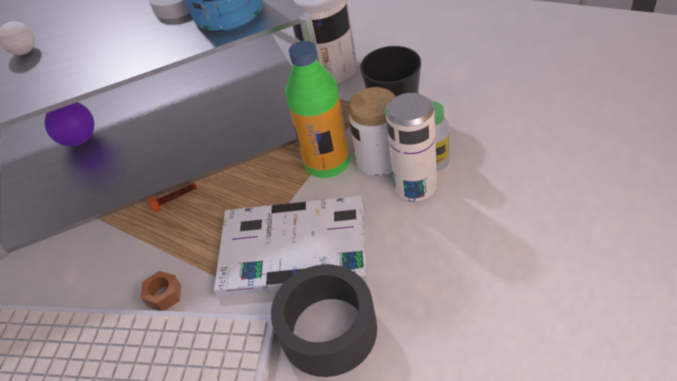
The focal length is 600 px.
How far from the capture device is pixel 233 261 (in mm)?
695

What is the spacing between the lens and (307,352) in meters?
0.569

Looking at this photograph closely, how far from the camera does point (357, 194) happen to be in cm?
75.5

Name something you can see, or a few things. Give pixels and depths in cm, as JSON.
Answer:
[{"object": "ball", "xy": [69, 125], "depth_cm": 84.1}, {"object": "bolt", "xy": [171, 196], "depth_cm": 78.1}, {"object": "jar", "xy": [371, 130], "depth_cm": 70.6}]

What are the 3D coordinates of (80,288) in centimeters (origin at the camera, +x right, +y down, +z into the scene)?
(-31.1, 11.8, 72.0)

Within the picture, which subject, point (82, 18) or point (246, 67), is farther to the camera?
point (246, 67)

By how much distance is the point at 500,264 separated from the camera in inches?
25.91

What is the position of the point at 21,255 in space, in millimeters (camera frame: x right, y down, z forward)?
(-407, 84, 769)

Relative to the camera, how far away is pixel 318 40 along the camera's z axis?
2.754 ft

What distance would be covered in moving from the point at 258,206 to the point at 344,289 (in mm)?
176

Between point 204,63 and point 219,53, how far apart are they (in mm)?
33

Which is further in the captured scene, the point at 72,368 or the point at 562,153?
the point at 562,153

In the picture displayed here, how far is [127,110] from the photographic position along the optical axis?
3.040ft

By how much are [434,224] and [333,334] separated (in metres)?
0.179

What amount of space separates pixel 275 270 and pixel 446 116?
0.328m

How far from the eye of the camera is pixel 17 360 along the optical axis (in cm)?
64.6

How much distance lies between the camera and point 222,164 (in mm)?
816
